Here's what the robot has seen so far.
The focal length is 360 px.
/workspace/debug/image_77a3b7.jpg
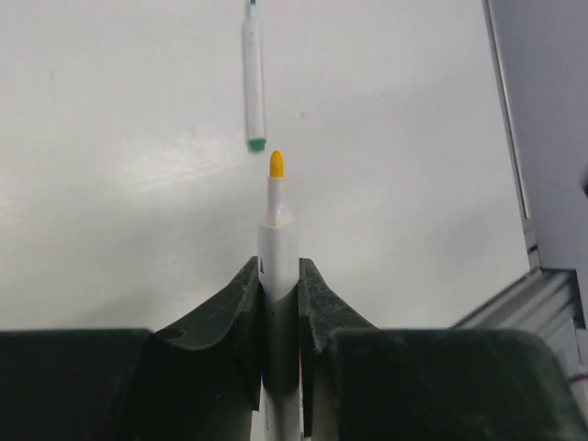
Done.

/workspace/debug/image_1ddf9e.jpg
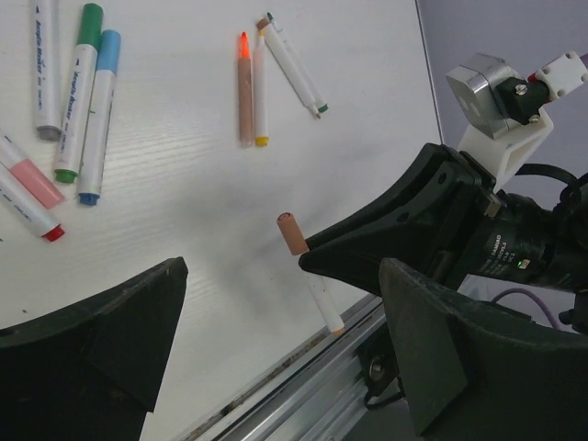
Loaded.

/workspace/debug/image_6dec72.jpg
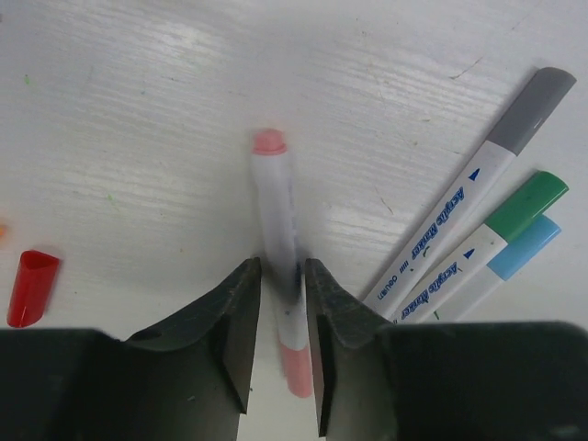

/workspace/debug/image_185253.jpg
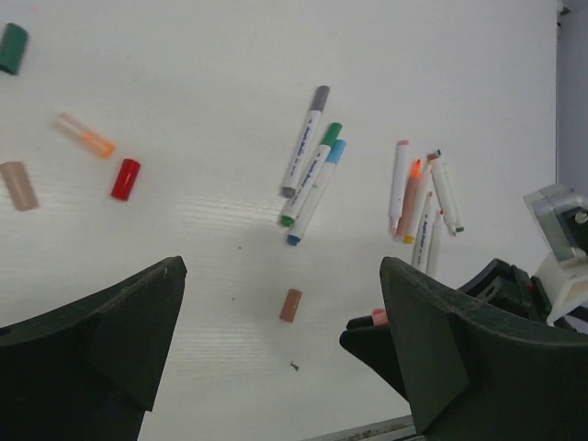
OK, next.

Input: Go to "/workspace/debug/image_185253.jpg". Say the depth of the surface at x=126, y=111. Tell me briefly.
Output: The camera is 10.8in from the surface at x=126, y=111.
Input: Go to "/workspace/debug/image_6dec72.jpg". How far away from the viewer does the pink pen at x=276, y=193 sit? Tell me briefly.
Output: About 5.3in from the camera.
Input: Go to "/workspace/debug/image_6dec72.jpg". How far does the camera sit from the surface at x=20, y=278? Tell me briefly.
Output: About 5.4in from the camera.
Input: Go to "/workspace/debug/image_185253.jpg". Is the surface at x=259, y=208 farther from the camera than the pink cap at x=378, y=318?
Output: Yes
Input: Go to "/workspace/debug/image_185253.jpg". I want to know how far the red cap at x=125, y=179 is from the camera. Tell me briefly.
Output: 10.5in or so.
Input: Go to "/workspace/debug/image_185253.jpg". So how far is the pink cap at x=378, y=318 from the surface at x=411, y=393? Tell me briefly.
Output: approx 5.8in
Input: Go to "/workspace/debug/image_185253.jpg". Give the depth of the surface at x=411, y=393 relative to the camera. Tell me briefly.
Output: It's 4.6in away.
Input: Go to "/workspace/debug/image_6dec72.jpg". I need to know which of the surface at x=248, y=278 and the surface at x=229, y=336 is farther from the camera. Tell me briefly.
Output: It would be the surface at x=248, y=278.
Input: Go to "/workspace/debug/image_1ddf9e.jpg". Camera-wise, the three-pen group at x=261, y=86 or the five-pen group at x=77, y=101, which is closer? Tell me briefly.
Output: the five-pen group
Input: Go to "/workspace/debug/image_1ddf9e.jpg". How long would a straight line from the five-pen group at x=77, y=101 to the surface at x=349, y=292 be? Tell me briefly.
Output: It comes to 12.7in.
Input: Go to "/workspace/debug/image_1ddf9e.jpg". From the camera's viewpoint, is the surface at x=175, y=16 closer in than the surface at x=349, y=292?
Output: Yes
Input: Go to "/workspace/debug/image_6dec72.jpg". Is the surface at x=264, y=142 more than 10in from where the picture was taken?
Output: No
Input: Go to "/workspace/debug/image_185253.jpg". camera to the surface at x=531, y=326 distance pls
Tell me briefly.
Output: It's 3.0in away.
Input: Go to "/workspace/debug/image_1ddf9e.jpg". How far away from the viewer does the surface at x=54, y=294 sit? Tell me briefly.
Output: The camera is 8.8in from the surface at x=54, y=294.
